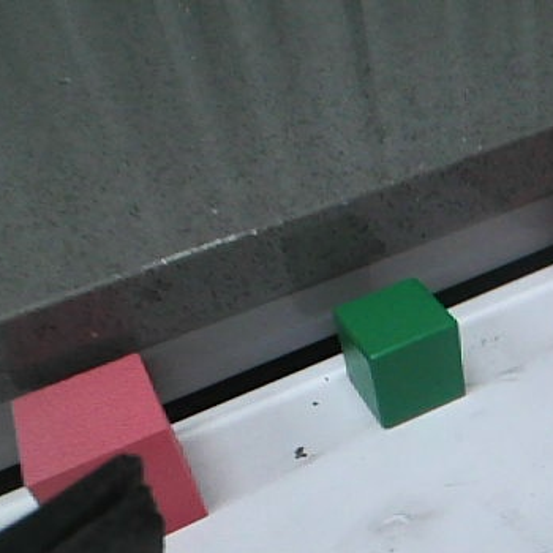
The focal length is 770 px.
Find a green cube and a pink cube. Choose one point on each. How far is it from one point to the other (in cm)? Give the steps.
Green cube: pixel (398, 335), depth ≈ 37.3 cm
Pink cube: pixel (100, 414), depth ≈ 33.9 cm
Gap in the image plane ≈ 13.5 cm
Depth gap = 37.3 - 33.9 = 3.4 cm
Straight-line distance = √(gap in the image plane² + depth gap²) = √(13.5² + 3.4²) = 13.9 cm
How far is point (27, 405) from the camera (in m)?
0.353
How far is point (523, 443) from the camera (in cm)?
37.6
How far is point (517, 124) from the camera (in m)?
0.433
